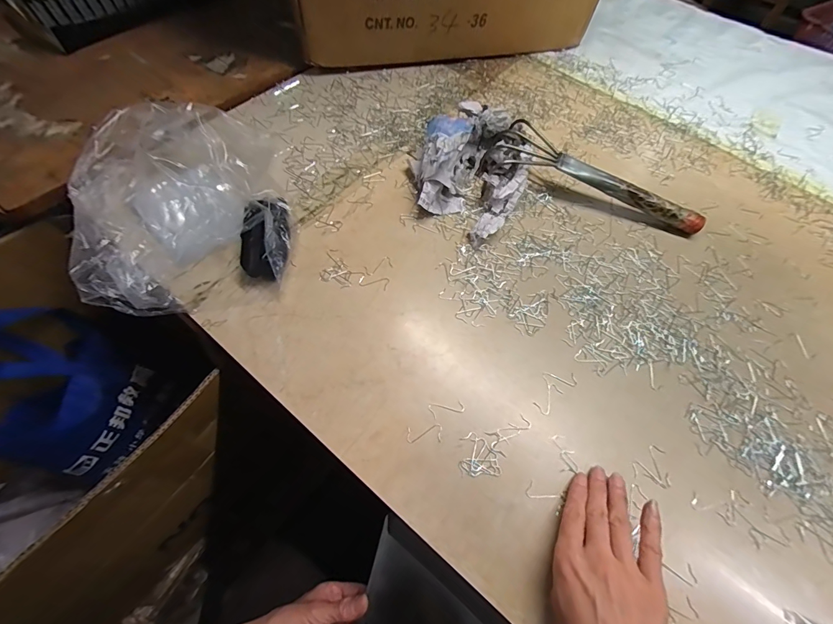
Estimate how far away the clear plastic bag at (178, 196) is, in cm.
45.3
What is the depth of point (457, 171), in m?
0.498
